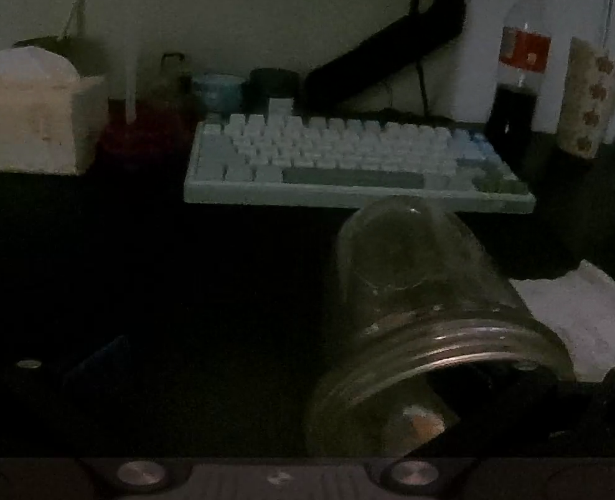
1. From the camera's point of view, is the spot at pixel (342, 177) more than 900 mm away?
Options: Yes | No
No
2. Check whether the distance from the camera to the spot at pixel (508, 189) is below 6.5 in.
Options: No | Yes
No
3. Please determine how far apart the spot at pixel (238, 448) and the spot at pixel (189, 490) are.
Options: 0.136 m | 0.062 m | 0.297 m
0.136 m
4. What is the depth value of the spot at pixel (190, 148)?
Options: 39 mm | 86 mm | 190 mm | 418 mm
418 mm
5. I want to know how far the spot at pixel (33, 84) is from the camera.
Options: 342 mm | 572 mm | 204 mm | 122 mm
342 mm
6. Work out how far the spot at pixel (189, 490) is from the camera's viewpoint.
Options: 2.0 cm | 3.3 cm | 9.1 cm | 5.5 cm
5.5 cm
